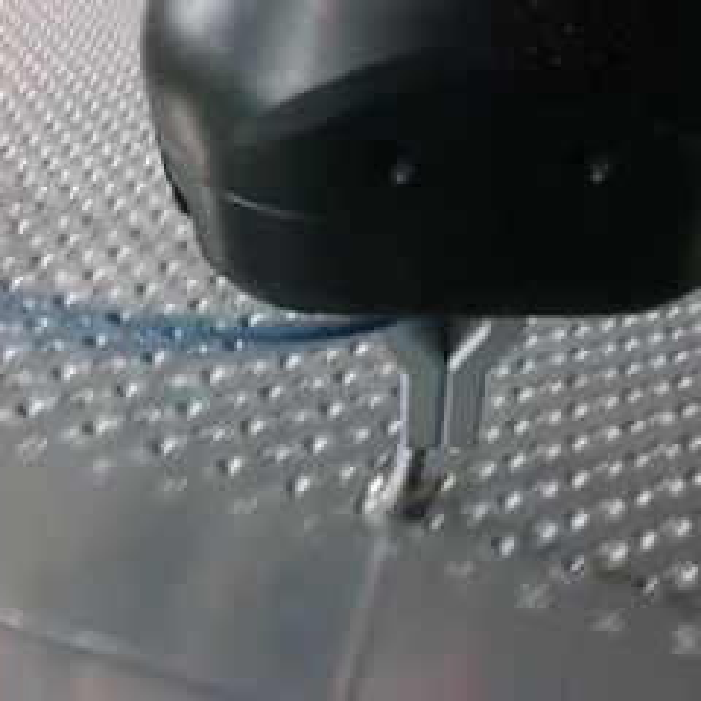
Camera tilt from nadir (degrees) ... 58°
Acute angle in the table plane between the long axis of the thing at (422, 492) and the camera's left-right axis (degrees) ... 65°
